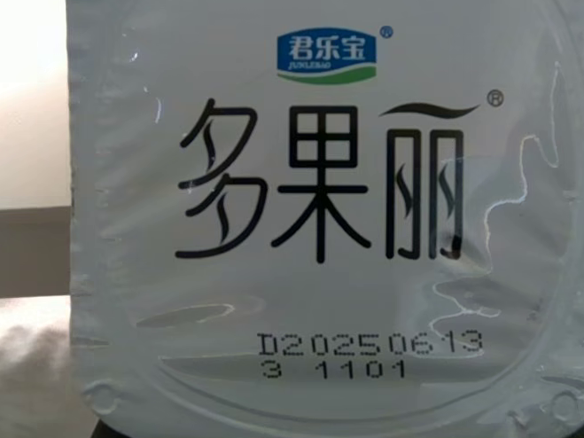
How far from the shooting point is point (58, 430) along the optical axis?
0.725 m

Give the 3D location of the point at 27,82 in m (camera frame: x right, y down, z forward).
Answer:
(-0.256, -0.132, 0.548)

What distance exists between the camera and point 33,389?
0.706 meters

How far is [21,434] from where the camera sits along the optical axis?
0.727 m

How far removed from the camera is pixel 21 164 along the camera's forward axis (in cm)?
44.2

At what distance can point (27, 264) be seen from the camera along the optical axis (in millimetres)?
438

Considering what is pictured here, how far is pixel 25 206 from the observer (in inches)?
15.88

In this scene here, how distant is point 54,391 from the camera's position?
706 mm

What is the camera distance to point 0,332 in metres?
0.707

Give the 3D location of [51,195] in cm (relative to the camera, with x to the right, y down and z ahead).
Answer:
(-17.5, -1.7, 41.2)

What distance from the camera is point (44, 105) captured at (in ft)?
1.684
